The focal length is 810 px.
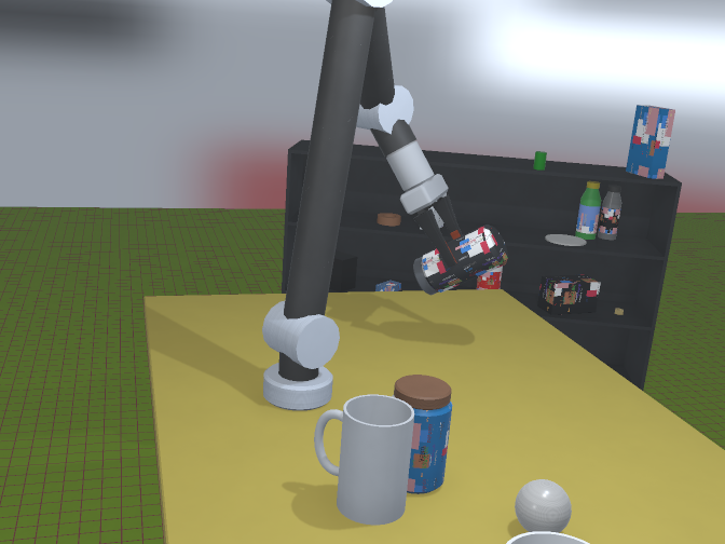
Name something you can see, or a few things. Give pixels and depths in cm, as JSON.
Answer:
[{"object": "ball", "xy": [543, 506], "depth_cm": 81.4}, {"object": "mug", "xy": [370, 457], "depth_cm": 81.5}, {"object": "jar", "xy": [426, 430], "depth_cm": 87.1}]

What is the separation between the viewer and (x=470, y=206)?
2.061 metres

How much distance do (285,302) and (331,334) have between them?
7.4 cm

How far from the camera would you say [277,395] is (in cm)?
106.8

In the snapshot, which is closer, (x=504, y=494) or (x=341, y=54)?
(x=504, y=494)

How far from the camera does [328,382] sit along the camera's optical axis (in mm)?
1086

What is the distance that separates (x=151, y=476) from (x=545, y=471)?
139.4 centimetres

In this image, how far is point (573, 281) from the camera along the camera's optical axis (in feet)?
6.434

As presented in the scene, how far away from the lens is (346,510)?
33.24 inches

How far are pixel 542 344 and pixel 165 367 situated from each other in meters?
0.620

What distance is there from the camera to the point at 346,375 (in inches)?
47.00

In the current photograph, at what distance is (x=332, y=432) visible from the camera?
3.353ft

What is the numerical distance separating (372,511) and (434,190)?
0.544 m

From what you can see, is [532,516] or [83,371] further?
[83,371]

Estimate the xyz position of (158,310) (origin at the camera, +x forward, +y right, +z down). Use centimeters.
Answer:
(139.6, -35.2, 6.6)

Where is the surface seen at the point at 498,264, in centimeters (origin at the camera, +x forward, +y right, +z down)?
(121.8, 20.3, -1.0)

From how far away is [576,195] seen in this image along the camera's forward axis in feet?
6.650

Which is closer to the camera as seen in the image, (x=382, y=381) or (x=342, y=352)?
(x=382, y=381)
